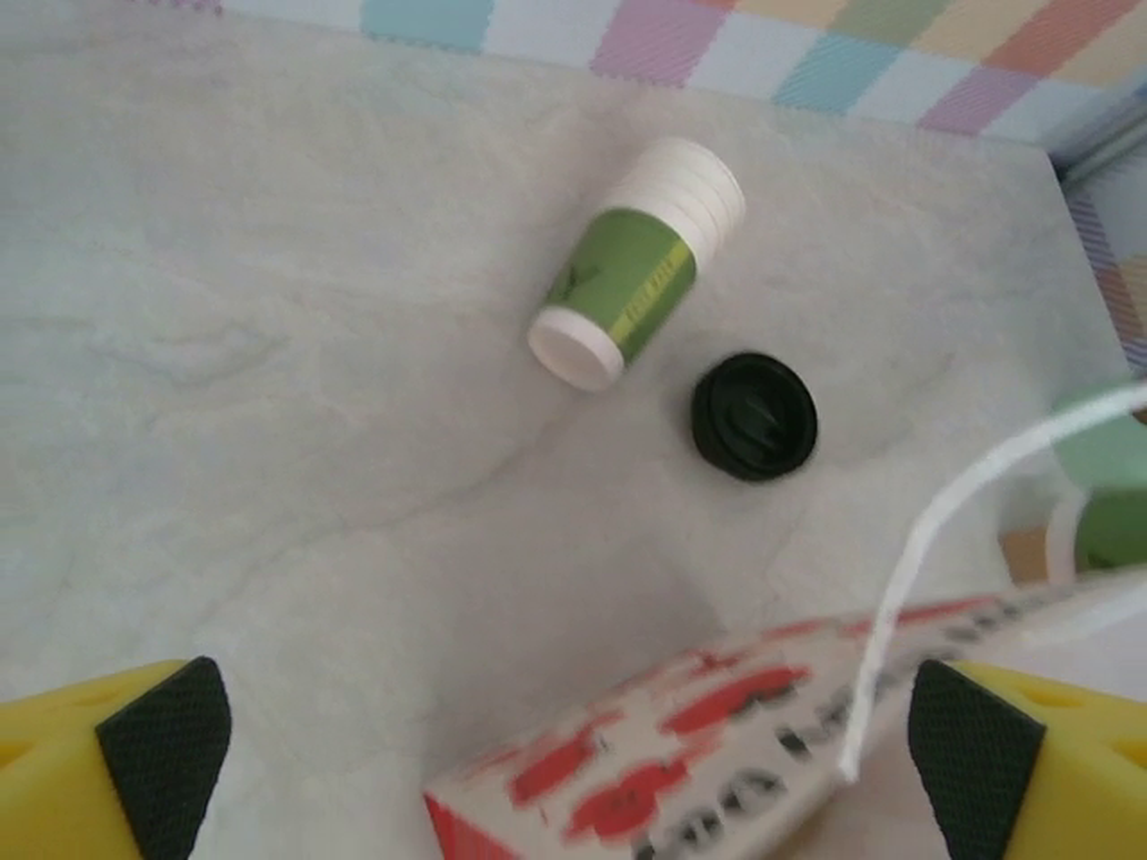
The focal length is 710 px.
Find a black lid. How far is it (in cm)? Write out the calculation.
Pixel: (755, 412)
Edges: (754, 353), (754, 481)
Size in pixels = 481 − 353 = 128 px
Real size ≈ 9.0 cm
Distance = focal length × real size / size in pixels = 710 × 9.0 / 128 = 49.9 cm
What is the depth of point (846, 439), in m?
0.54
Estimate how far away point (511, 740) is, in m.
0.38
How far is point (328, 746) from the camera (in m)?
0.35
